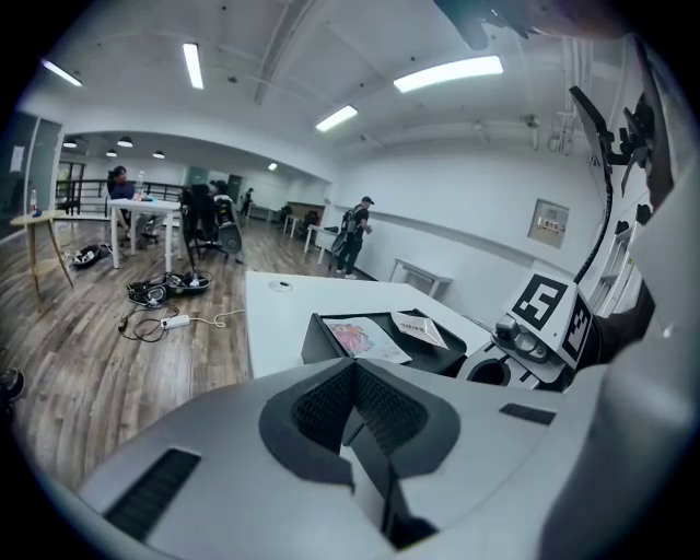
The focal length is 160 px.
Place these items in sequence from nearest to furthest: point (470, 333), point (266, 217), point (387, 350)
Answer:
point (387, 350) → point (470, 333) → point (266, 217)

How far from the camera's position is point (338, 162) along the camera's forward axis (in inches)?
158.59

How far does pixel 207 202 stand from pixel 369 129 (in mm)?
3283

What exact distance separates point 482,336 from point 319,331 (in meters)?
0.650

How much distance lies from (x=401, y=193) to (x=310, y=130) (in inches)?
113.08

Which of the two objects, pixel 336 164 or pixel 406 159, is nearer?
pixel 406 159

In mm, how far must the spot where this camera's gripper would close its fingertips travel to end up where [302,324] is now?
234

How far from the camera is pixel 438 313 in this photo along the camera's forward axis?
0.623 meters

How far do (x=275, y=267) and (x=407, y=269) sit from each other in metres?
2.059

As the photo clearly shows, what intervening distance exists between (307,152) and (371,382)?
480.0 centimetres

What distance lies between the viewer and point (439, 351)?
226 millimetres

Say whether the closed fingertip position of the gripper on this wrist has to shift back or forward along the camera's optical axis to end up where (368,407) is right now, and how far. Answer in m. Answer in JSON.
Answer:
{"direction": "back", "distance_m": 0.028}

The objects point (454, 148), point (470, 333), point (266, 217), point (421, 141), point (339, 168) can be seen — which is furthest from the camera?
point (266, 217)

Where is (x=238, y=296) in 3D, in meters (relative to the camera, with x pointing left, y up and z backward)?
(1.145, -0.200, -1.486)

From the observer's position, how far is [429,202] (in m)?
2.497

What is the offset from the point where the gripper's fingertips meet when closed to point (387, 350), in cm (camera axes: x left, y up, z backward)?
(-3.6, -3.7, -8.1)

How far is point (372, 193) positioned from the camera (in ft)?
11.215

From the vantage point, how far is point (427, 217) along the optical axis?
2.543 meters

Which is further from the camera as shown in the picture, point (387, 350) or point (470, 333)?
point (470, 333)

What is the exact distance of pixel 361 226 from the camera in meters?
2.838

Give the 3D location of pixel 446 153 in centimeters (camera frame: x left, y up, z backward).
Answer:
(-159.7, 208.6, -217.5)

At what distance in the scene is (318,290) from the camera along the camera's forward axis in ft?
1.585

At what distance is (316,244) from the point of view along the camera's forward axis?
16.066 feet

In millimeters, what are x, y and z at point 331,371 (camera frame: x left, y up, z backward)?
(11, -54, -87)

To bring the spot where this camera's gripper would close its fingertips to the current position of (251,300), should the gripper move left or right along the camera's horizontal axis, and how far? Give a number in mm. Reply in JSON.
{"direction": "left", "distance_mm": 225}

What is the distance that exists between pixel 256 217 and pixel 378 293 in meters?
5.807

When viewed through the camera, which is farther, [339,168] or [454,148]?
[339,168]
